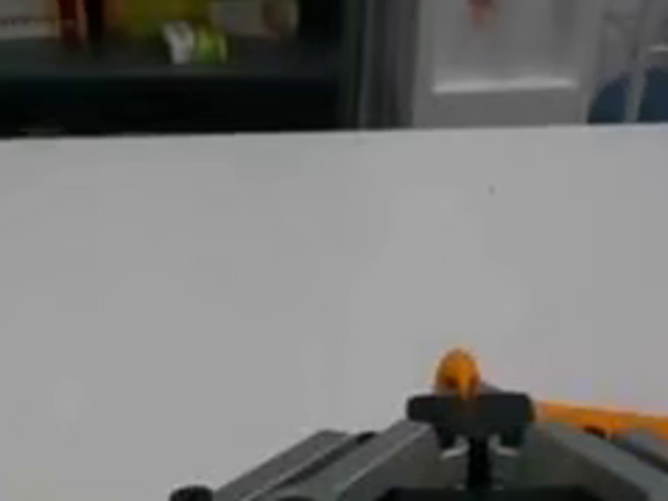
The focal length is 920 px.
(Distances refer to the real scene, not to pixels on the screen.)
The distance of pixel (29, 124) from pixel (124, 404) is about 143 centimeters.
Relative to the camera, pixel (29, 124) sits at a depth of 162 centimeters.
Taking depth into account, pixel (571, 71) and pixel (303, 102) are 48 centimeters apart.
As the crow flies, pixel (213, 155) to pixel (264, 421) is 18 centimeters.
The camera is separated from pixel (303, 102) by 163 centimeters.
Of the two, pixel (124, 404) and pixel (468, 12), the one nearest the camera is pixel (124, 404).
